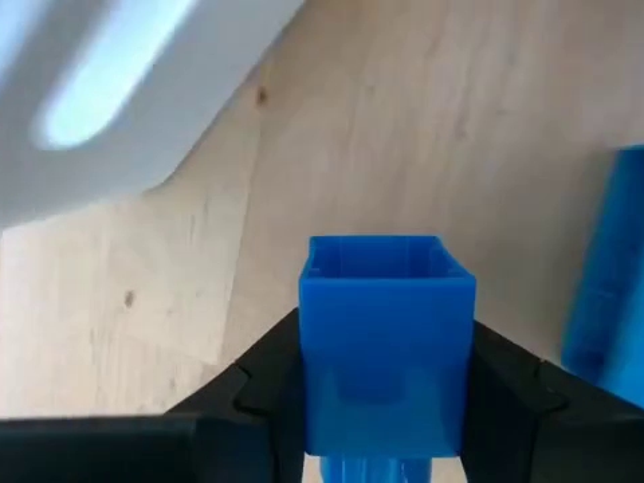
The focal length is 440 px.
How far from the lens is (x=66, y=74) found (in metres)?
0.070

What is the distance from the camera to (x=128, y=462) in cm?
3.5

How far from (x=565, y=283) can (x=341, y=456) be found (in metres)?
0.081

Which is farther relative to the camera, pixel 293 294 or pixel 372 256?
pixel 293 294

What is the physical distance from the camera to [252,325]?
14.4cm

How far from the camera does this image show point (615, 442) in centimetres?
4.5

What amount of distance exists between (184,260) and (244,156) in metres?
0.041

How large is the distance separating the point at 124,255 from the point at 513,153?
0.128 meters

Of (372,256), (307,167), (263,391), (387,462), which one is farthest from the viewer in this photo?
(307,167)

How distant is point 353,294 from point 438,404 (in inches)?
1.05

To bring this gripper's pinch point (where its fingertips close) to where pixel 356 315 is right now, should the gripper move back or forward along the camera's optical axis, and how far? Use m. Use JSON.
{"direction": "back", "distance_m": 0.031}

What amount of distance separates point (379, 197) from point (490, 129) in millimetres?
36

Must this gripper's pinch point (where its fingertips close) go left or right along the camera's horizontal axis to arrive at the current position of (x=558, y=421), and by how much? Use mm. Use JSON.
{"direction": "right", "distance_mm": 19}

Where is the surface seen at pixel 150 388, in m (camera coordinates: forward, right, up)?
(0.157, -0.062, -0.053)

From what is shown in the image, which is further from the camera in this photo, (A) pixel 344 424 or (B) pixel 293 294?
(B) pixel 293 294

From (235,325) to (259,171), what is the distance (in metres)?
0.052

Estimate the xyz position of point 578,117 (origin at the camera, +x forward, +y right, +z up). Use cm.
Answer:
(11.4, 6.8, 3.3)

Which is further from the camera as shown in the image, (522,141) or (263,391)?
(522,141)

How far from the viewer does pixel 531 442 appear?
0.197ft

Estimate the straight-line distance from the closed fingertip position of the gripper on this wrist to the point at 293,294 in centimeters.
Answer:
3.7

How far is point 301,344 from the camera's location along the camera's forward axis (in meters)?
0.082

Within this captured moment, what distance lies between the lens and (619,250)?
10.2cm

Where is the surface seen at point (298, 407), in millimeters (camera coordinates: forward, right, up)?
(78, -4, -30)

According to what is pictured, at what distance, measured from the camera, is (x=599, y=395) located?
2.43 inches

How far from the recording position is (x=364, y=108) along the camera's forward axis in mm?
125

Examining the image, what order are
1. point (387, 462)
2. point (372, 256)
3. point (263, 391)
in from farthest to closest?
point (372, 256) → point (387, 462) → point (263, 391)

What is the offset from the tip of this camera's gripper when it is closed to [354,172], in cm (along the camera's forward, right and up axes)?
(2.0, -0.2, 4.1)
